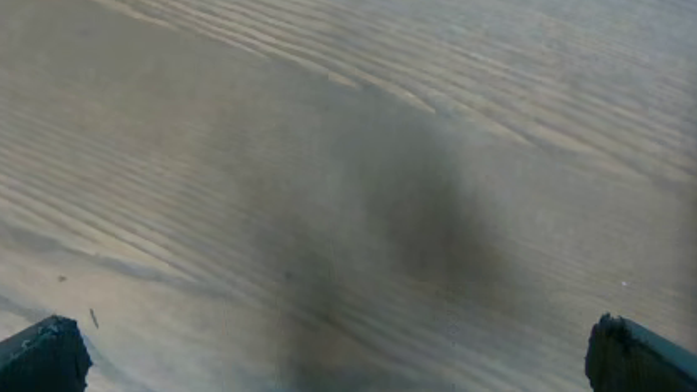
Question: Find the depth of pixel (534,127). (Unit: millimetres)
Answer: approx. 406 millimeters

Question: Find the depth of pixel (614,62). (Unit: millimetres)
Answer: approx. 443 millimeters

Question: Find the depth of pixel (235,5). (Unit: millimetres)
Answer: approx. 443 millimeters

Question: Find the depth of pixel (471,135). (Unit: millimetres)
Answer: approx. 399 millimeters

Question: Find the depth of pixel (351,242). (Unit: millimetres)
Answer: approx. 354 millimeters

Question: Find the depth of pixel (416,60). (Unit: millimetres)
Answer: approx. 429 millimeters

